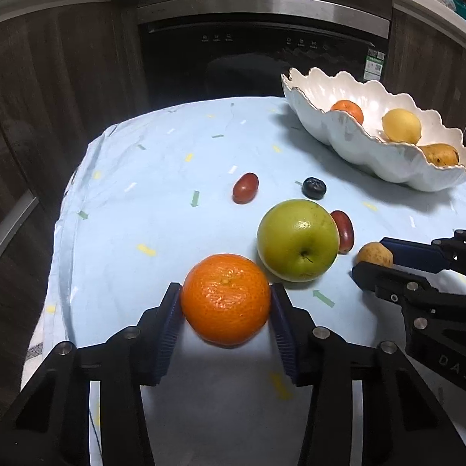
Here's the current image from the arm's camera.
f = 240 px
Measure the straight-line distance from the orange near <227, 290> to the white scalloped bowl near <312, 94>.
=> 32.2 cm
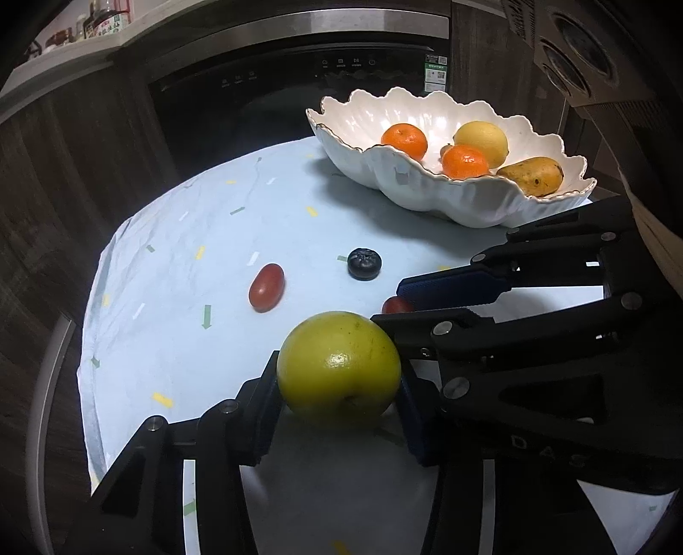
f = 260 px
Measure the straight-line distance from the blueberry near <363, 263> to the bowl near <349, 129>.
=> 18.1 cm
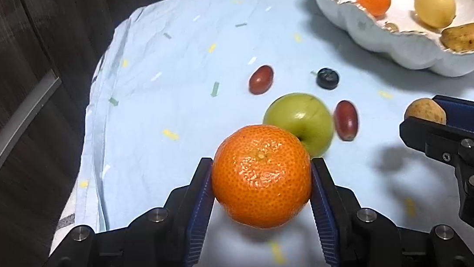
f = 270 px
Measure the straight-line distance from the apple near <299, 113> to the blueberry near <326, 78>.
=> 8.5 cm
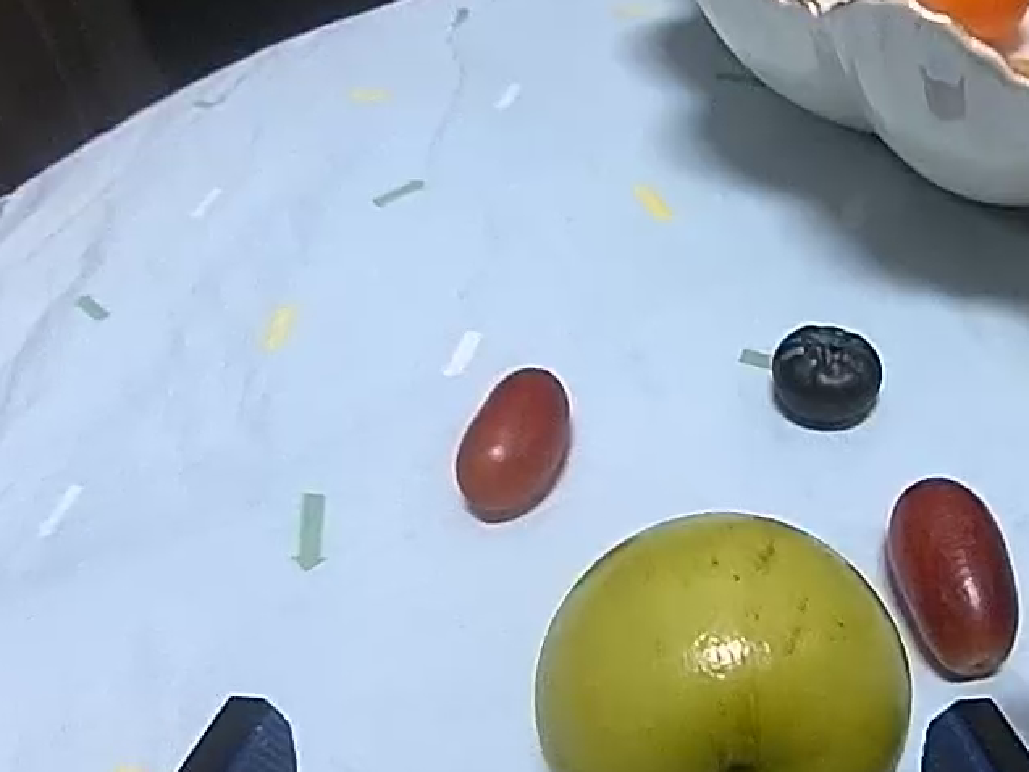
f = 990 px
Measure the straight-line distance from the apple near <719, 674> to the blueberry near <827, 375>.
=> 8.8 cm
